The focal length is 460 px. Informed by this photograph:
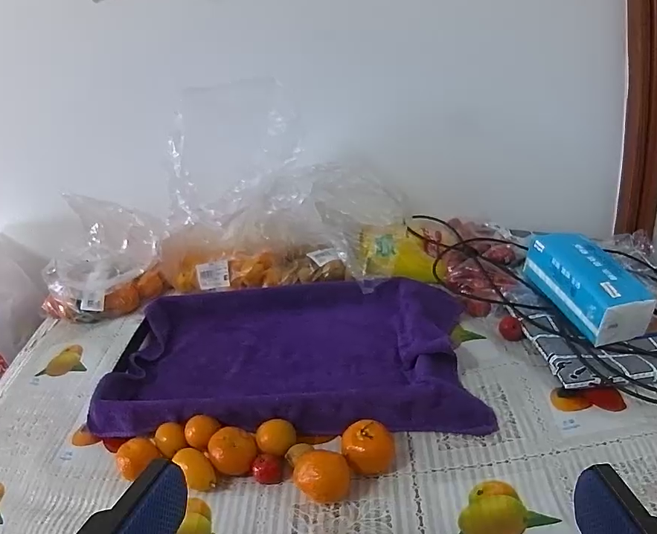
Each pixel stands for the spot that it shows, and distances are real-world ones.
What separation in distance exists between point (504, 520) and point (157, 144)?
677mm

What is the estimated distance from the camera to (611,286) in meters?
0.416

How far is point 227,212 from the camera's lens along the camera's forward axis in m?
0.455

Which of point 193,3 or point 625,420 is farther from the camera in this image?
point 193,3

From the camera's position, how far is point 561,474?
30.2cm

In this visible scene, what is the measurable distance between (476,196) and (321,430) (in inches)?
18.20

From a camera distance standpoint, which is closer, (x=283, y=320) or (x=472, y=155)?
(x=283, y=320)

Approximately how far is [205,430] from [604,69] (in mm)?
724

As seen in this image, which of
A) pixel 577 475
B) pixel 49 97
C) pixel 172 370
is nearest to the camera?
pixel 577 475

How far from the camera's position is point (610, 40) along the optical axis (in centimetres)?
54.8

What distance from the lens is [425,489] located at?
1.033 ft

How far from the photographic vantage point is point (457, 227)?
2.124ft

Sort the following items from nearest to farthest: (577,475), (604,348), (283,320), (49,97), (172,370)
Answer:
(577,475) < (604,348) < (172,370) < (283,320) < (49,97)

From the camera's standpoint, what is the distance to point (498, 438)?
349mm

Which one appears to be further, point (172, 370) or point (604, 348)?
point (172, 370)

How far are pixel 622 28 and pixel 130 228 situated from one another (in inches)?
29.97

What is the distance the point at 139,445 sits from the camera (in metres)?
0.350

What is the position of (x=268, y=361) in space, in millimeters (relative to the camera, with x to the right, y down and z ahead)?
(-65, 99, 480)

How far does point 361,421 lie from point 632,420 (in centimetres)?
25.3

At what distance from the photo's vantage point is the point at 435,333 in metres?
0.434

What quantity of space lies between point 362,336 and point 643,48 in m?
0.597

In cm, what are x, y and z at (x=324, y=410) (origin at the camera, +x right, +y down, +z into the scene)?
(-0.5, 12.1, 37.5)

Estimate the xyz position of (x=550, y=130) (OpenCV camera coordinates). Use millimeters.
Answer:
(333, -222, 626)
